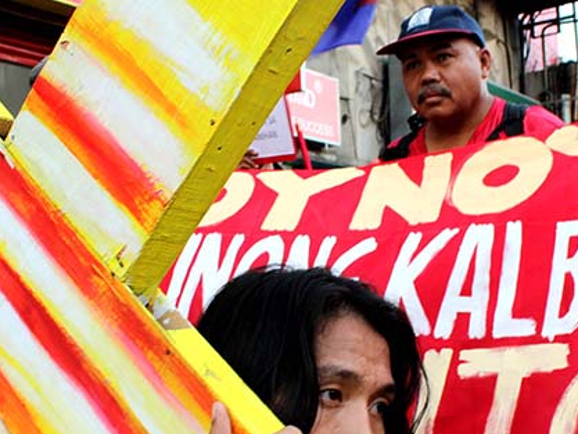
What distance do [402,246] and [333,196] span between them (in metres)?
0.36

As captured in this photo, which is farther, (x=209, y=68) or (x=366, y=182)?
(x=366, y=182)

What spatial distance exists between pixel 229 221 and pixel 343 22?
3.27 feet

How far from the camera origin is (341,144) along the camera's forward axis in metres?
8.59

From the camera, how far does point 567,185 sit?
2270 millimetres

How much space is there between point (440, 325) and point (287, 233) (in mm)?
624

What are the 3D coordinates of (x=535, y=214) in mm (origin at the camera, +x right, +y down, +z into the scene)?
(587, -6, 2263)

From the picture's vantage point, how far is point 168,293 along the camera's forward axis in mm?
2773

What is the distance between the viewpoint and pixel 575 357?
2.02 m

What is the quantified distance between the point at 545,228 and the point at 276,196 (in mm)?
908

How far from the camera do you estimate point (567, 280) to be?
2116mm

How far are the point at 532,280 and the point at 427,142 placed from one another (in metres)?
1.11

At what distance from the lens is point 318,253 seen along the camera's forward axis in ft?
8.55

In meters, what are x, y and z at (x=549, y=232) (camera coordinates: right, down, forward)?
(0.61, 0.04, 2.22)

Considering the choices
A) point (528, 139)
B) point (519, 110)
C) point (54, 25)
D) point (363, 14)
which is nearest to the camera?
point (363, 14)

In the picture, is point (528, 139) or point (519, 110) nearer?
point (528, 139)

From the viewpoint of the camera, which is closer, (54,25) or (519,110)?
(519,110)

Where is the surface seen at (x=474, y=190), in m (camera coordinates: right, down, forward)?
(0.47, -0.07, 2.42)

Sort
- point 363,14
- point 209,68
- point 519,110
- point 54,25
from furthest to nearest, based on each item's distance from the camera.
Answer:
point 54,25 → point 519,110 → point 363,14 → point 209,68

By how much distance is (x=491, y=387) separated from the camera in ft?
6.87

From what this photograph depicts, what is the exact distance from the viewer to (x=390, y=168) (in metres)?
2.68

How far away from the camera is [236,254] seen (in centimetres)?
276

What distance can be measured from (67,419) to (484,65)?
2.57m
